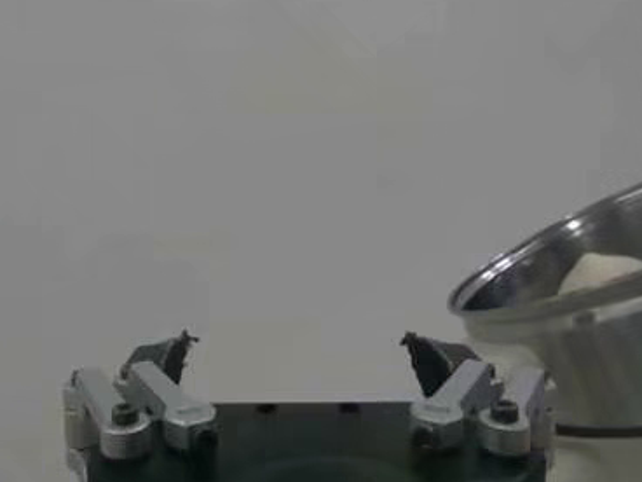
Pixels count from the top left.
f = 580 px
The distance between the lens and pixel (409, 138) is 70.2 centimetres.
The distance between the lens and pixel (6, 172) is 57.6 centimetres.
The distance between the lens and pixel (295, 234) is 65.3 centimetres.
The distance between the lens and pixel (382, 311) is 67.4 centimetres.
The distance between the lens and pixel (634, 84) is 78.6 centimetres.
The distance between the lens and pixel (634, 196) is 49.4 centimetres.
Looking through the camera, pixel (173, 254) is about 61.6 centimetres away.
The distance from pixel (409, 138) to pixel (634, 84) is 32.5 centimetres.
